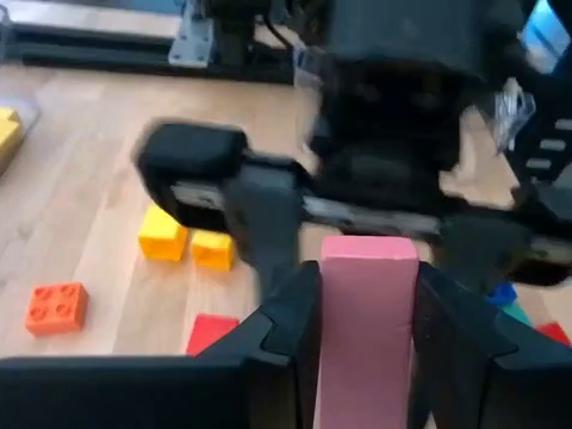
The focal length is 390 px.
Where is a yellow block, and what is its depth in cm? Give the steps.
Position in the image: (162, 237)
Edges: (140, 228), (184, 242)
Size in pixels = √((184 - 140)² + (242 - 228)²) = 46 px
Real size ≈ 3.7 cm
Distance = focal length × real size / size in pixels = 390 × 3.7 / 46 = 31.4 cm
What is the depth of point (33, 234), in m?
0.337
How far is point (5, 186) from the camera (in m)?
0.364
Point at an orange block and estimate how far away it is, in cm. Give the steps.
Position in the image: (56, 311)
Edges: (53, 284), (59, 333)
Size in pixels = √((59 - 53)² + (333 - 284)²) = 49 px
Real size ≈ 3.6 cm
Distance = focal length × real size / size in pixels = 390 × 3.6 / 49 = 28.7 cm
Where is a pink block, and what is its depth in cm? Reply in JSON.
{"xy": [368, 263], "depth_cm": 9.4}
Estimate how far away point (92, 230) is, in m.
0.348
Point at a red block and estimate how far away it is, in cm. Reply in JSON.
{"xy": [212, 327], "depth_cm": 27.6}
